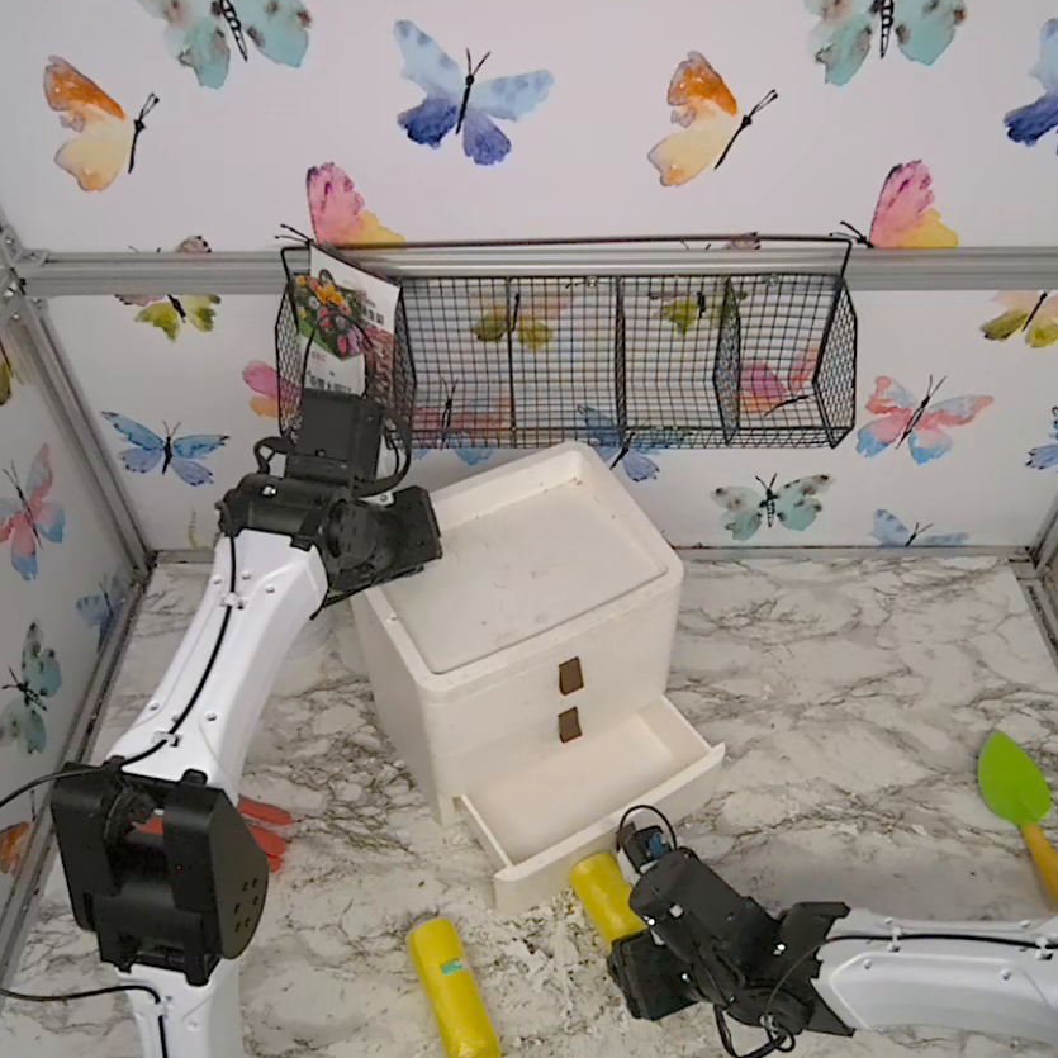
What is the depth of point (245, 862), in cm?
54.4
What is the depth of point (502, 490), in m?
0.93
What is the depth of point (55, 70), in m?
0.83
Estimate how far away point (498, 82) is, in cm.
84.3
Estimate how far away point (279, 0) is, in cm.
79.9
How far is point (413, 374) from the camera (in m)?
1.03
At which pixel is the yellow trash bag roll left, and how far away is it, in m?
(471, 1040), 0.813 m
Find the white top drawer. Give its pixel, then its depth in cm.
(568, 670), 85.5 cm
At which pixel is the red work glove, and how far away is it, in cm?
(269, 822), 99.2 cm
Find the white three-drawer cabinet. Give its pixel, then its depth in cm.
(527, 670), 82.4 cm
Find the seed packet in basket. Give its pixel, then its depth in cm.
(340, 311), 89.7 cm
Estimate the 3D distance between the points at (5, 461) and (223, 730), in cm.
65.7
